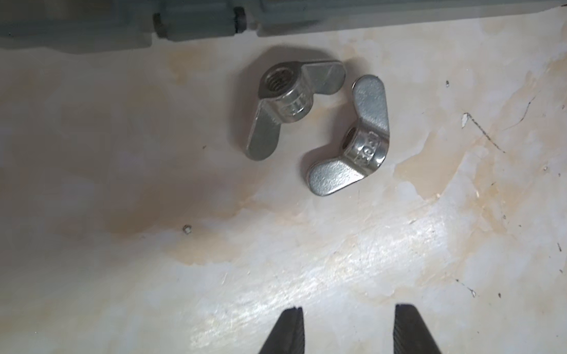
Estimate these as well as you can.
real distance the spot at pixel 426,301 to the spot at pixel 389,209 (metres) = 0.05
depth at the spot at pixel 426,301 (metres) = 0.18
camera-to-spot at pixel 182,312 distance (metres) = 0.16
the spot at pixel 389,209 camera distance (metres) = 0.17
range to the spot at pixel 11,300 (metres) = 0.15
